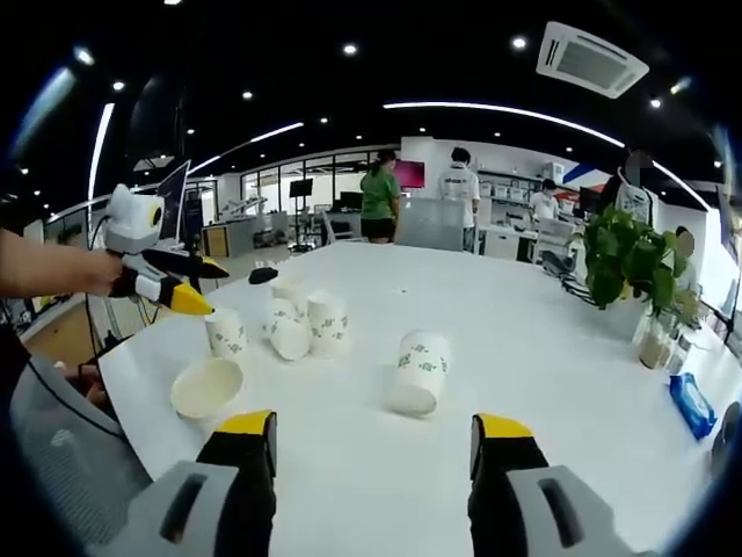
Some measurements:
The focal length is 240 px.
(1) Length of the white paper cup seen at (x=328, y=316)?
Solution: 9.5 cm
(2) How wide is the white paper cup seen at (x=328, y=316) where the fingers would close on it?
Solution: 5.4 cm
